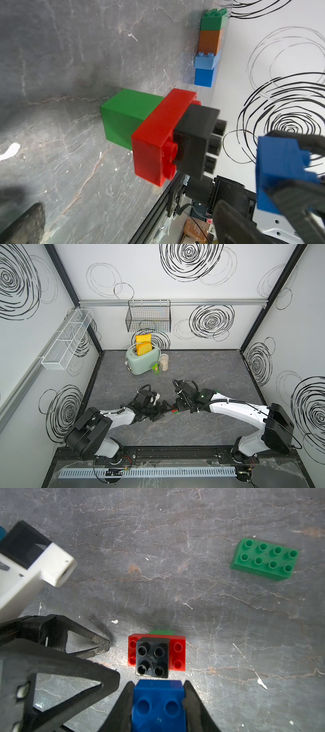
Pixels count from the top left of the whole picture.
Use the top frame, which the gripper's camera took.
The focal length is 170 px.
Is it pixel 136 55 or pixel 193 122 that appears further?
pixel 136 55

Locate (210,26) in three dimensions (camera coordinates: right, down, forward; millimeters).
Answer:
(77, -151, 305)

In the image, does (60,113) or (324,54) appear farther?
(324,54)

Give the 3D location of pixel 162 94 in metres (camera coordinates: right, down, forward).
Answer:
(-0.001, -0.034, 0.231)

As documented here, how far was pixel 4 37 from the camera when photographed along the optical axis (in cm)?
5.8

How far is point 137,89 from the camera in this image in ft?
0.55

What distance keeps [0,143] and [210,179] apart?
44.1cm

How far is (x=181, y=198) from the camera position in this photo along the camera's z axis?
433 mm

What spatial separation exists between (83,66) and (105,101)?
0.108ft

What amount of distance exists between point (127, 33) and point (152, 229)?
31.9 cm

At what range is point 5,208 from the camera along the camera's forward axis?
0.251 feet

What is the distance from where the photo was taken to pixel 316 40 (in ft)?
1.88

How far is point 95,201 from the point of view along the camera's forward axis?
0.15 meters

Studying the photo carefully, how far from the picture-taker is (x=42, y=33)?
0.236ft

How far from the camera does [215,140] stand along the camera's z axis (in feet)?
0.34

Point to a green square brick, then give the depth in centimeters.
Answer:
[128,115], 11.7 centimeters

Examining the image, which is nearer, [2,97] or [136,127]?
[2,97]
